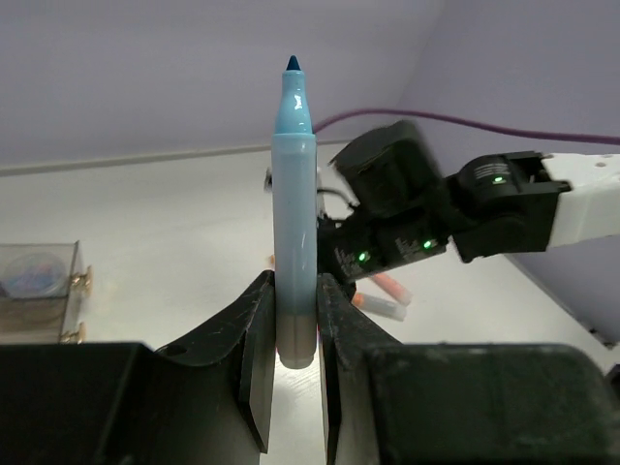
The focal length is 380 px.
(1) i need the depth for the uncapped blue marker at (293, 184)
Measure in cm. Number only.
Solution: 11.6
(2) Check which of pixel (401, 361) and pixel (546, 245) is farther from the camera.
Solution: pixel (546, 245)
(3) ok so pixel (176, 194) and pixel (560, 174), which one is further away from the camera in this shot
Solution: pixel (176, 194)
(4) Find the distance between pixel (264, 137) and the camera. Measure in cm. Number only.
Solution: 86.1
